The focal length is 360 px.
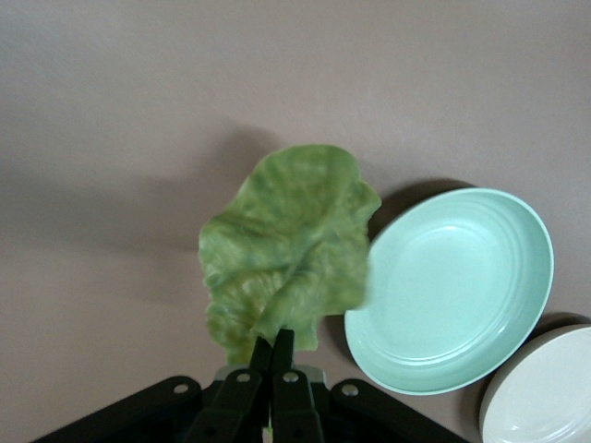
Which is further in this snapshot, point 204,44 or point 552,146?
point 552,146

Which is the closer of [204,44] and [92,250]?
[204,44]

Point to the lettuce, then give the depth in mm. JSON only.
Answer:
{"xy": [287, 250], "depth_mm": 159}

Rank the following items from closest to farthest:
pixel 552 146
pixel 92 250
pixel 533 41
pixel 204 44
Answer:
pixel 204 44
pixel 92 250
pixel 533 41
pixel 552 146

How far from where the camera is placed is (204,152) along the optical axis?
236 millimetres

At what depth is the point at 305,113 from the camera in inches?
9.58

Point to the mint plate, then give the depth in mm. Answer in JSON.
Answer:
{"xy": [452, 287], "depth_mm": 313}

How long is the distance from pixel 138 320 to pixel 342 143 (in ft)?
0.645

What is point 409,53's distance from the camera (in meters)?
0.247

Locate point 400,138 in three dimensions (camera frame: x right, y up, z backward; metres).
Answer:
(0.075, 0.064, -0.265)

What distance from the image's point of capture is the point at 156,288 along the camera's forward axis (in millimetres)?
257

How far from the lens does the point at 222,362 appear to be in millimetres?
287

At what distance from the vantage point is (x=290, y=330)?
0.520 ft

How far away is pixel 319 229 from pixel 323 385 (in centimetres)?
6.7

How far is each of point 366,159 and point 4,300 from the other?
0.266m

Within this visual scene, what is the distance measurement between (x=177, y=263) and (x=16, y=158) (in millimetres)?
115

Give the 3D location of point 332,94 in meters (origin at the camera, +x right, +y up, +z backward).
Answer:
(0.024, 0.089, -0.244)

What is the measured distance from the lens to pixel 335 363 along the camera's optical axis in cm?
31.2

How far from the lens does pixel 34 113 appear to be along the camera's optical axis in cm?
20.8
